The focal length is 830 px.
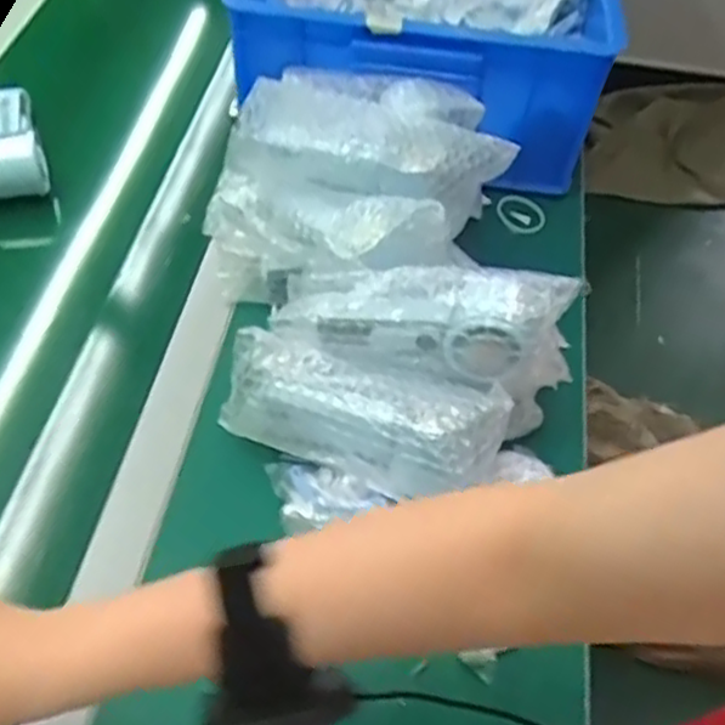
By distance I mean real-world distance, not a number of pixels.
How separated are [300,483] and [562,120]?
0.415m

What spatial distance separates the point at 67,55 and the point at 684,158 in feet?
4.838

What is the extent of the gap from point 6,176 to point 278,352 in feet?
1.170

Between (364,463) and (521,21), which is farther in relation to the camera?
(521,21)

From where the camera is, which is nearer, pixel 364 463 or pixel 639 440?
pixel 364 463

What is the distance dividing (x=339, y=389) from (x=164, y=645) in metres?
0.245

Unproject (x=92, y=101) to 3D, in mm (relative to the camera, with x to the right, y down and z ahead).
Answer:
(-463, -448, 1428)

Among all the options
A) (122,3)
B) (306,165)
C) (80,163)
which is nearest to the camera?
(306,165)

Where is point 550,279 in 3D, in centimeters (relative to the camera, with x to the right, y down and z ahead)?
(12.1, -5.3, 53.9)

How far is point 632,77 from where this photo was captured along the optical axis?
2244mm

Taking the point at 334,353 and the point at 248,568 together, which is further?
the point at 334,353

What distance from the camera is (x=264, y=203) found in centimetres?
69.6

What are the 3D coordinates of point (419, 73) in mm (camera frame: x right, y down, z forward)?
(47, -240, 699)

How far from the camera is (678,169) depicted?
2074 mm

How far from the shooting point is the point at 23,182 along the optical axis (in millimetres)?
756

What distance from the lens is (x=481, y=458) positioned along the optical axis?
54.1 cm

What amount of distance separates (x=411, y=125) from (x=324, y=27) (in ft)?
0.424

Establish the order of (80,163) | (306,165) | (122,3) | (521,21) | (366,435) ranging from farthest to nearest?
(80,163), (122,3), (521,21), (306,165), (366,435)

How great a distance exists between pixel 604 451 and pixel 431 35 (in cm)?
74.1

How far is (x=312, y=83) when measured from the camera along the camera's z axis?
0.697m

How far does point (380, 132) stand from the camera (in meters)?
0.644

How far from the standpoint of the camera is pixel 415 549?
326 mm

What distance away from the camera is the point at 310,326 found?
58.1 centimetres
